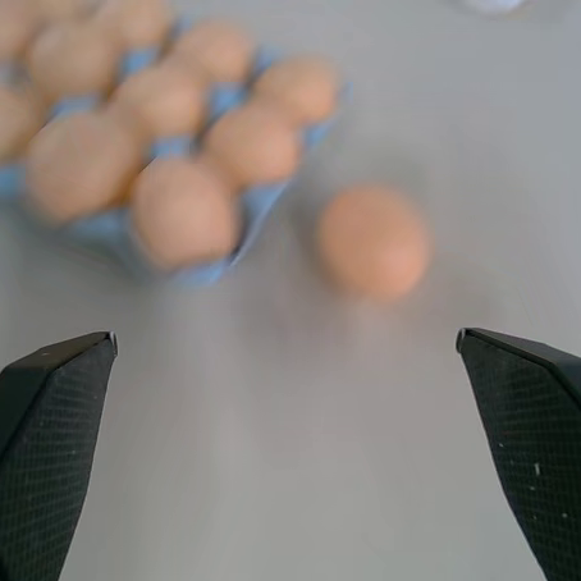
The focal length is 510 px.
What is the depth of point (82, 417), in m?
0.083
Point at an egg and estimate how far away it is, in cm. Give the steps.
Location: (184, 210)
Opposite edges: (131, 221), (234, 200)
Apparent size = sqrt((234 - 131)^2 + (221 - 200)^2) = 105 px
Actual size ≈ 3.7 cm
Depth = focal length * actual size / apparent size = 510 * 3.7 / 105 = 18.0 cm
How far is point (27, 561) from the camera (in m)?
0.064
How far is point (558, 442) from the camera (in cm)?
7.1
